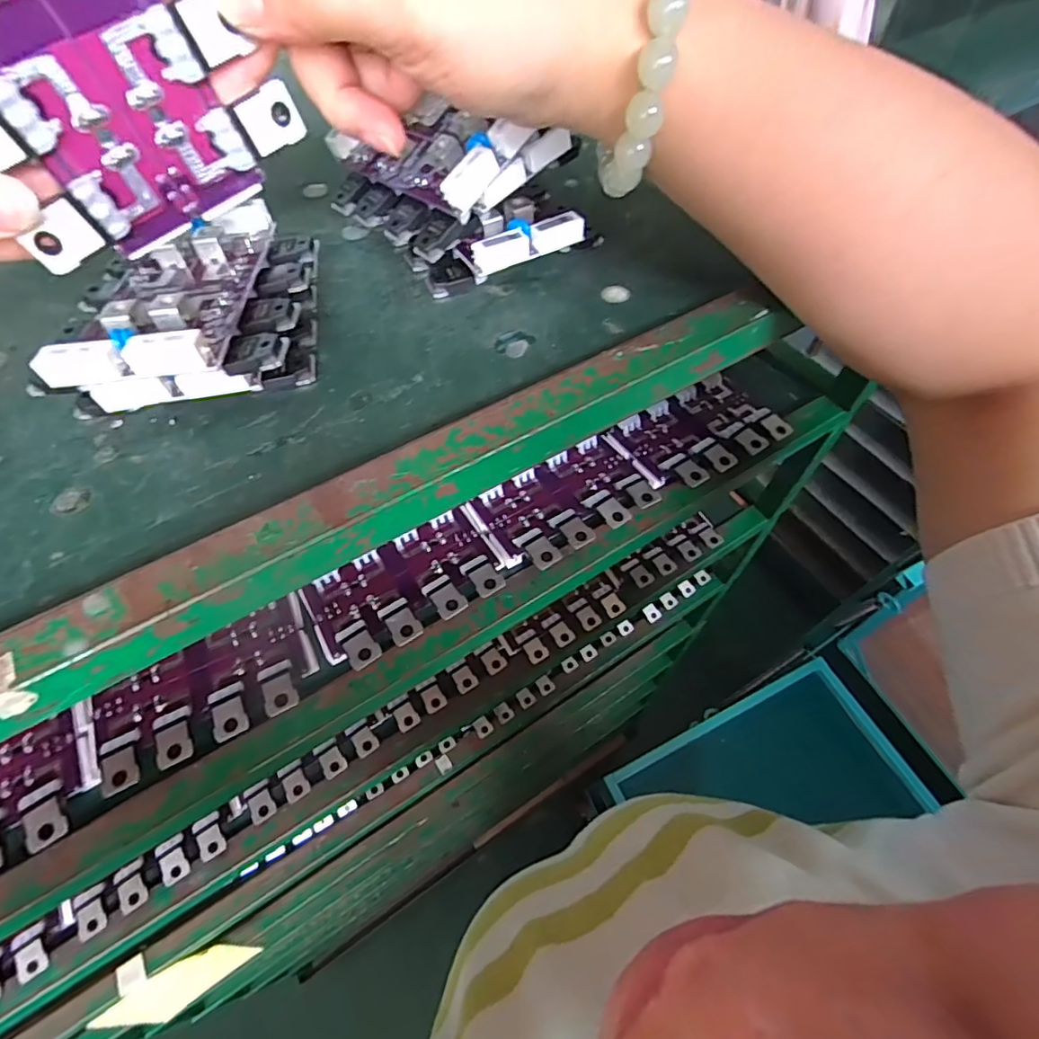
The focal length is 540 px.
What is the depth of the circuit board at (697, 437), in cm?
35.6
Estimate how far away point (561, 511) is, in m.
0.322
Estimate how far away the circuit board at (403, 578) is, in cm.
29.9
